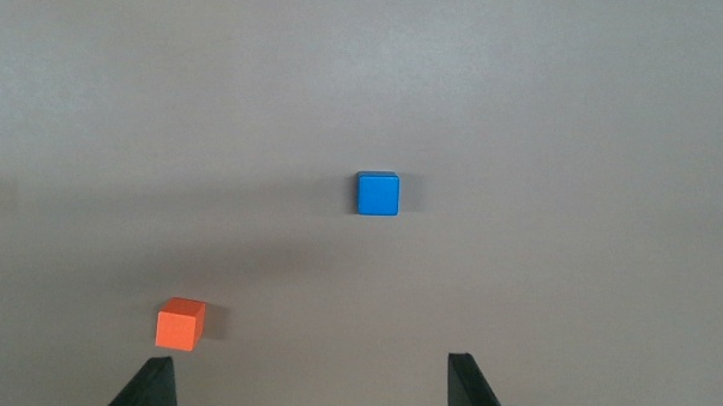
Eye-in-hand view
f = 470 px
### alignment move for the blue block (centimeters)?
Go 5.9 centimeters to the right and 2.1 centimeters up.

### What's the remaining forward stroke to the blue block (centimeters)?
41.2 centimeters ahead.

